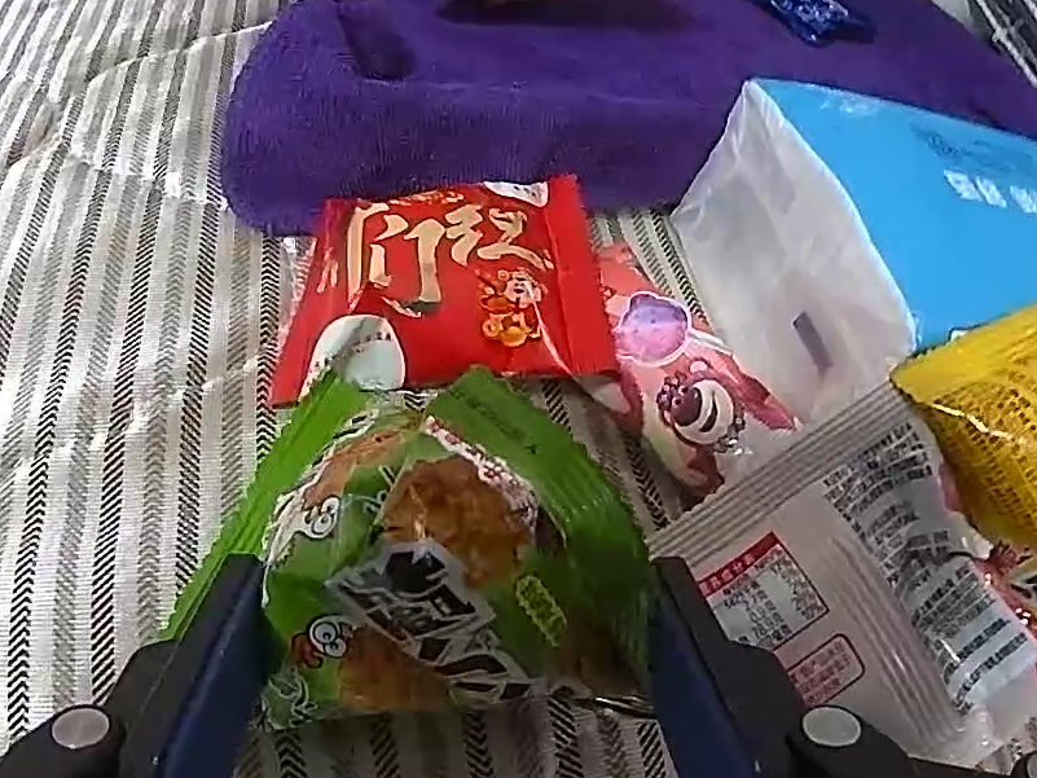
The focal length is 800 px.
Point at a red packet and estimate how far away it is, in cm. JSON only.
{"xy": [442, 294], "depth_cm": 15.7}
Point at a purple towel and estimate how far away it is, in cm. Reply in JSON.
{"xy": [597, 55], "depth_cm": 27.3}
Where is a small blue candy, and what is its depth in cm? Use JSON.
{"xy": [804, 3], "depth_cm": 32.9}
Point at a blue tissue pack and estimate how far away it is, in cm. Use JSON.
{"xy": [921, 236], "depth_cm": 14.6}
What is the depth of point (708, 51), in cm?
29.5
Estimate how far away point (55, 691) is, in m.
0.118
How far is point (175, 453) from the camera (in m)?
0.153
